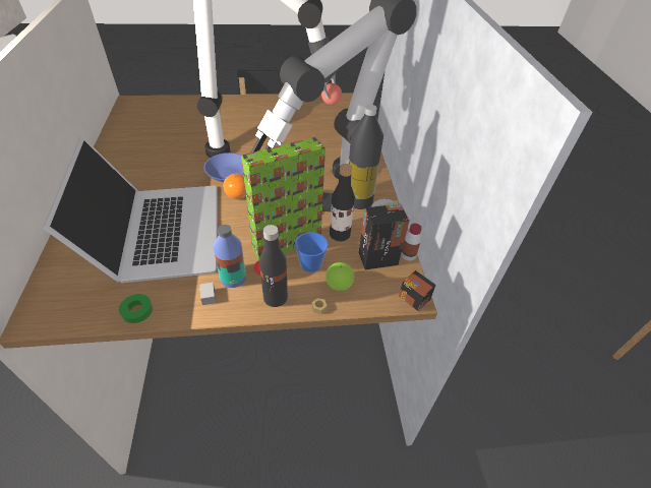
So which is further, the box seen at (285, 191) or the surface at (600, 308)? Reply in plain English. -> Between the box seen at (285, 191) and the surface at (600, 308), the object deeper in the scene is the surface at (600, 308).
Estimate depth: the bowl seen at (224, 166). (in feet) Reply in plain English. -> The bowl seen at (224, 166) sits 4.6 ft from the camera.
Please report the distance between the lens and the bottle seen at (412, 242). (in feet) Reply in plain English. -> Relative to the camera, the bottle seen at (412, 242) sits at a depth of 3.6 ft.
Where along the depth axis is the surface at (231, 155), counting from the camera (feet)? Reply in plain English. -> The range from the camera to the surface at (231, 155) is 4.6 ft.
